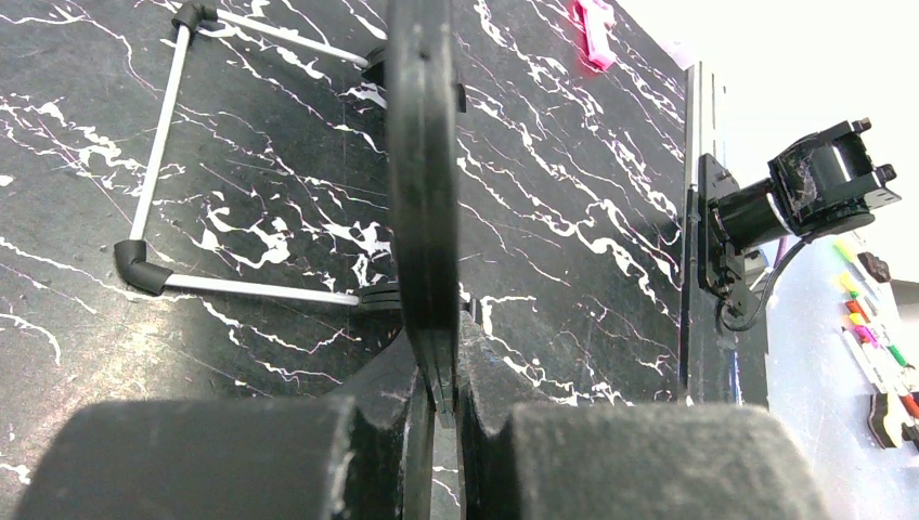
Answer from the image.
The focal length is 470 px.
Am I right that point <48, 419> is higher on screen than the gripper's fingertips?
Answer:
No.
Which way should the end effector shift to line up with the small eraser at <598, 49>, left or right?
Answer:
Confirmed: right.
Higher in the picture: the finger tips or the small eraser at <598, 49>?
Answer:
In the picture, the small eraser at <598, 49> appears higher than the finger tips.
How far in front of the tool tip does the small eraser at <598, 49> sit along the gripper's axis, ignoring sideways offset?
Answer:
About 40.0 cm along the axis.
